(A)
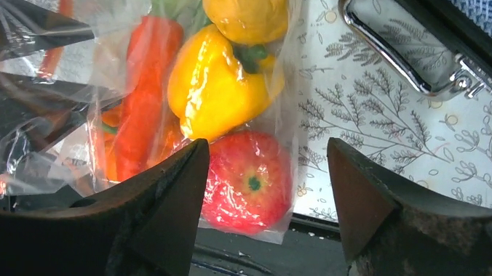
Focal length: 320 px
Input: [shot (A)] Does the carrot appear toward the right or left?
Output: left
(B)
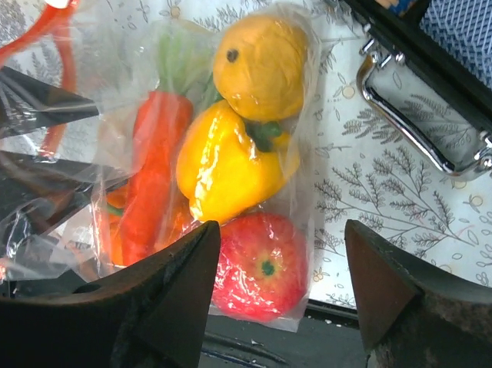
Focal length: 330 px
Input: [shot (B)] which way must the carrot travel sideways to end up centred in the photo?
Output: right
